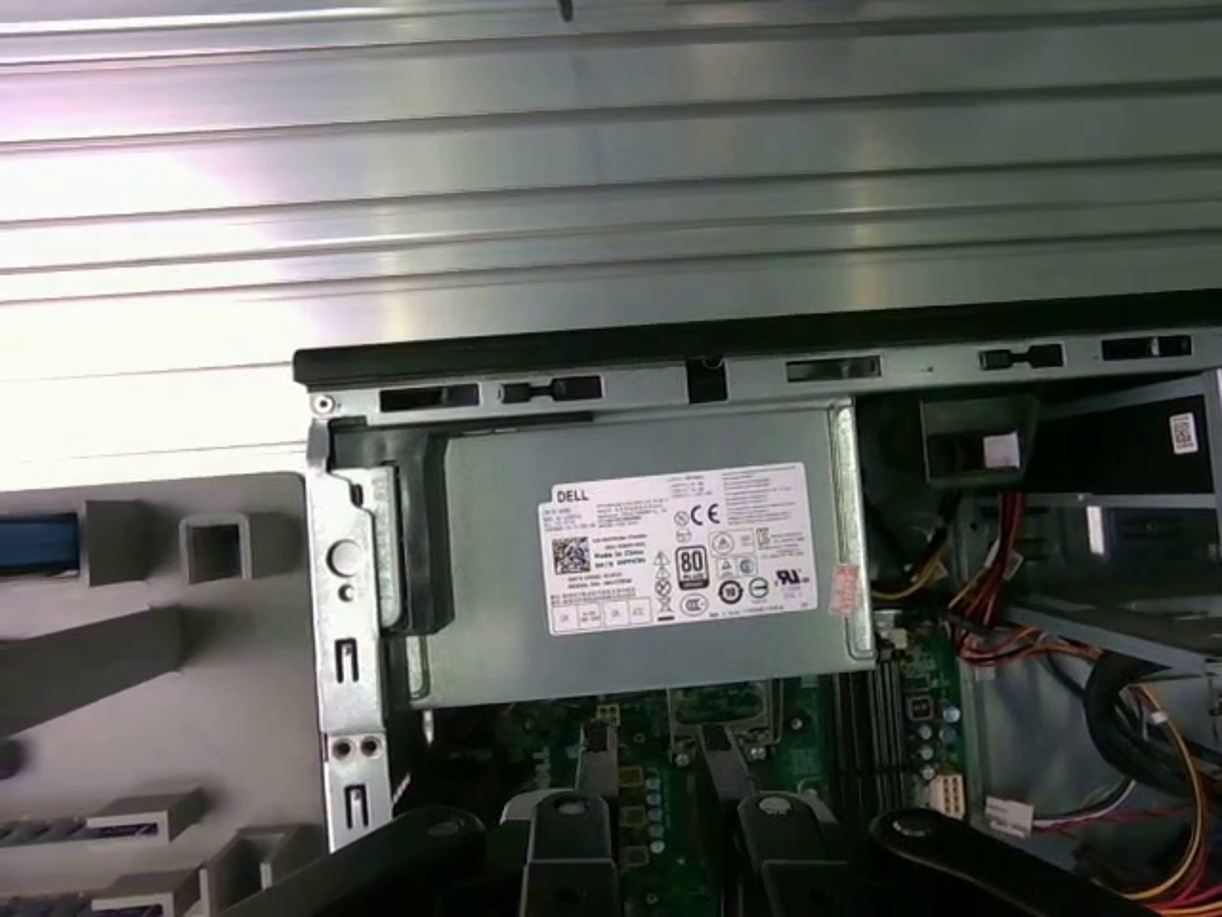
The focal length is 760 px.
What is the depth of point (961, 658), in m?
0.359
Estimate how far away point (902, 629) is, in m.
0.350
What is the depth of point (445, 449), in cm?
21.3
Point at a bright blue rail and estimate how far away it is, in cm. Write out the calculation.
Position in the image: (39, 541)
Endpoints: (40, 516), (40, 575)
Size in pixels = 575 - 516 = 59 px
True size ~ 2.4 cm
Distance = focal length * true size / size in pixels = 760 * 2.4 / 59 = 30.9 cm
